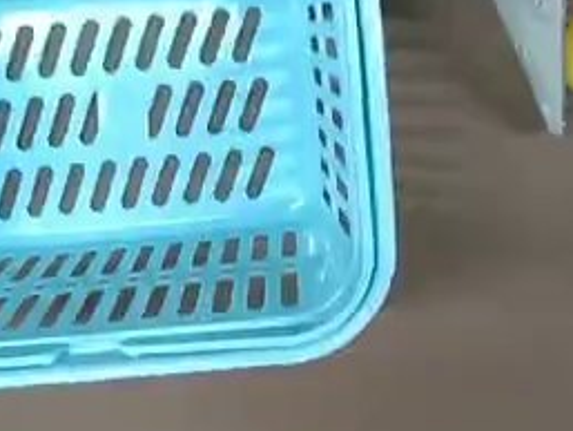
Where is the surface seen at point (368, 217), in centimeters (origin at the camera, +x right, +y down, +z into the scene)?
(4.1, 0.1, 42.6)

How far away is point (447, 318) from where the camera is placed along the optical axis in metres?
0.628

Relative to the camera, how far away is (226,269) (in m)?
0.533

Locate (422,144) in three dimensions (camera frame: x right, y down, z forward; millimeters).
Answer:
(95, -50, 601)

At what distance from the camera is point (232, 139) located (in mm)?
598

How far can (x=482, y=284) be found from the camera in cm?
62.3

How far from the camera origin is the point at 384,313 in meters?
0.628

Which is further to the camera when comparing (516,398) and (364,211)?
(516,398)

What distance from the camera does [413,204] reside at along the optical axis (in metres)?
0.610

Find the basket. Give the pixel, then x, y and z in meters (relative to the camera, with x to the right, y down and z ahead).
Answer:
[364, 117], at (0.038, -0.048, 0.421)

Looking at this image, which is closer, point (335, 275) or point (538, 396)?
point (335, 275)

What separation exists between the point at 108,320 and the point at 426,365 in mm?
262

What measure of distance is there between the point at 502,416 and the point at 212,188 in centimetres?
27.6

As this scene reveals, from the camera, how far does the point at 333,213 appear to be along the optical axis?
526 mm

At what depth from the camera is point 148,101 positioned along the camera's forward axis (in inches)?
23.39

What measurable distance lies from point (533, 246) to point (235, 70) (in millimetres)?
246

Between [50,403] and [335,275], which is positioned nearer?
[335,275]

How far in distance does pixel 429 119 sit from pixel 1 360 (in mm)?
320
